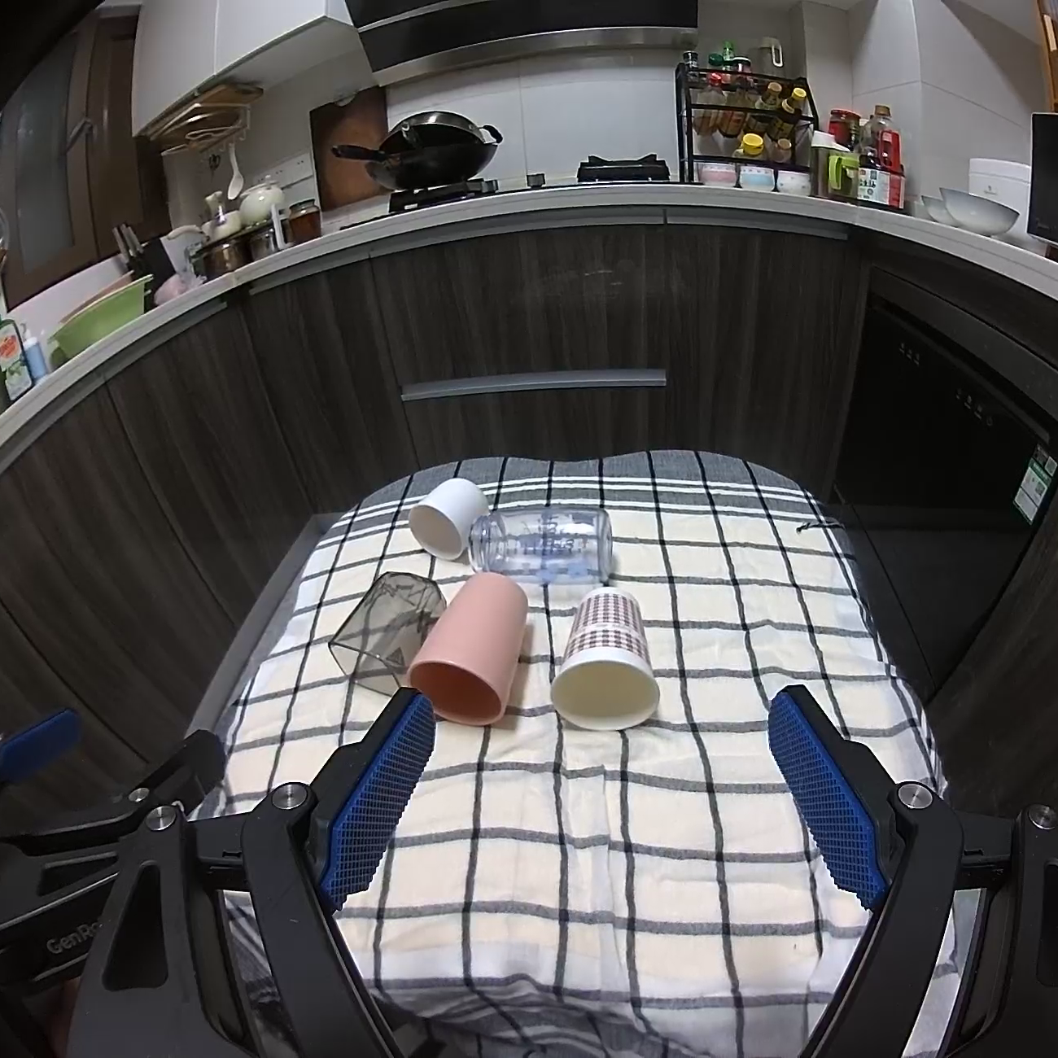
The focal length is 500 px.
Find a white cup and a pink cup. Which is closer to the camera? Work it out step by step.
White cup: pixel (448, 517), depth ≈ 46.5 cm
Pink cup: pixel (472, 651), depth ≈ 33.1 cm
Comparison: 33.1 < 46.5
Closer: pink cup
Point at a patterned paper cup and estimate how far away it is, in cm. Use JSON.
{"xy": [606, 664], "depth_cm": 31.6}
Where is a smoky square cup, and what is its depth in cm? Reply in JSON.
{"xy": [388, 622], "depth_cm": 39.0}
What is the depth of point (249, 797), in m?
0.30
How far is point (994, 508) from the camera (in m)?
0.50
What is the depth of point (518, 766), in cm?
33.3
